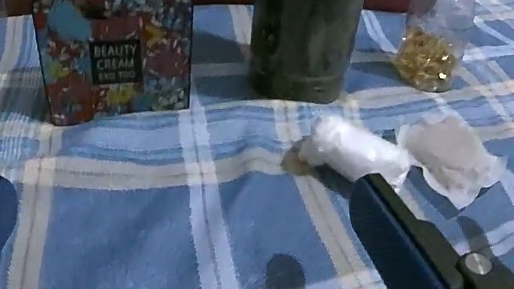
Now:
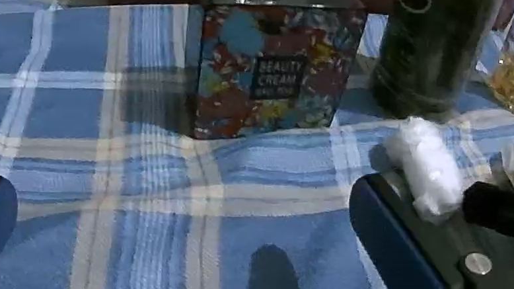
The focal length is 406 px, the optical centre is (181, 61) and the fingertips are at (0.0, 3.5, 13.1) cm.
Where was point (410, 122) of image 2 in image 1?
[274, 101]
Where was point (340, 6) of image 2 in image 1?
out of view
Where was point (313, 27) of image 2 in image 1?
[136, 9]
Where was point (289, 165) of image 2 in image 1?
[132, 144]
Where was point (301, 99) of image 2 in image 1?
[147, 82]
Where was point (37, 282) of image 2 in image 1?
out of view
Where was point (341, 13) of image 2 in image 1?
out of view
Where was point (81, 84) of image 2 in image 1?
out of view
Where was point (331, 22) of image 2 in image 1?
[154, 3]
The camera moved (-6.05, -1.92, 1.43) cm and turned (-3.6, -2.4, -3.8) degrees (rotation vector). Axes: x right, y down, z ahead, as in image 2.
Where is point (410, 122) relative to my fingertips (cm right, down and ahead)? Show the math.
In image 1: (274, 101)
Lens distortion: too large to triangulate
Estimated depth ~ 16.4 cm
Right of the camera ~ 10.5 cm
Down from the camera ~ 2.8 cm
Offset = (right, down, depth) - fingertips = (10.5, 2.8, 16.4) - (0.0, 3.5, 13.1) = (10.5, -0.7, 3.3) cm
Between the fingers? no
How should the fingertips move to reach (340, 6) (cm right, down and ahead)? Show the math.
In image 1: out of view, so can't triangulate
Estimated depth ~ 14.9 cm
Right of the camera ~ 6.2 cm
Down from the camera ~ -2.2 cm
Offset = (right, down, depth) - fingertips = (6.2, -2.2, 14.9) - (0.0, 3.5, 13.1) = (6.2, -5.7, 1.8) cm
Between the fingers? no
